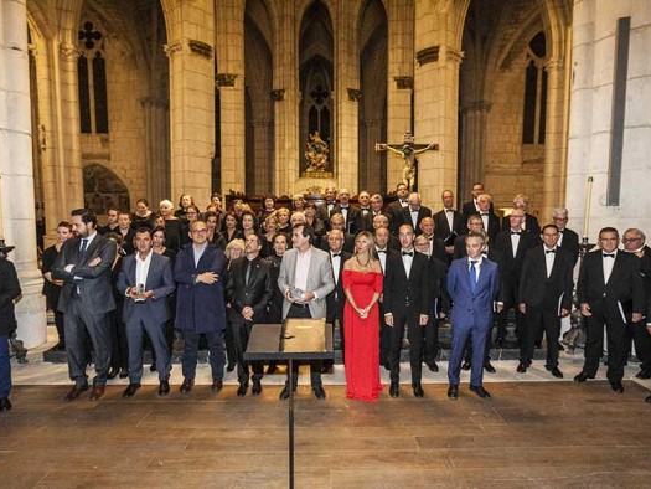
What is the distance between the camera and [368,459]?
3.71m

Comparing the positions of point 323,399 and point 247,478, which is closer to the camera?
point 247,478

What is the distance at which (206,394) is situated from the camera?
5.05 m

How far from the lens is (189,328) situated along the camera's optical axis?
201 inches

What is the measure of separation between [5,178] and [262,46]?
1896cm

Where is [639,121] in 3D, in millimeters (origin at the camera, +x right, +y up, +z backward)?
(4065, 1598, -6239)

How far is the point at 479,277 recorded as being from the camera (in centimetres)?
484

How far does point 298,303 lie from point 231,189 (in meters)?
10.5

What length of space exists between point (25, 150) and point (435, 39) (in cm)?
1034

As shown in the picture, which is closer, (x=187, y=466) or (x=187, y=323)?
(x=187, y=466)

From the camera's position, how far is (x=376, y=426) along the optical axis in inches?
168

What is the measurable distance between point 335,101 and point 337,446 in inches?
592

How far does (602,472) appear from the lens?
138 inches

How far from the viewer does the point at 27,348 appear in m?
6.67

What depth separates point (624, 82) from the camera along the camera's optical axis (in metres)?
6.31

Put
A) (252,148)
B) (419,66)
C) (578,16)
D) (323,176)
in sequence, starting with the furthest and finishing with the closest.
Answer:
(252,148) > (323,176) > (419,66) > (578,16)

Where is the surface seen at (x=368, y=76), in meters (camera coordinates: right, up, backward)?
(2.28, 8.79, -25.41)

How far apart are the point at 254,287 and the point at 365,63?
22.7 metres

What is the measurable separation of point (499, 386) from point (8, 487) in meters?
4.47

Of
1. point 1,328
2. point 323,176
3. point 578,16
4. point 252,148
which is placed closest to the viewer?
point 1,328

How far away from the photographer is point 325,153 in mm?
20627

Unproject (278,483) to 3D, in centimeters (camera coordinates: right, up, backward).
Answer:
(-33, -166, -339)
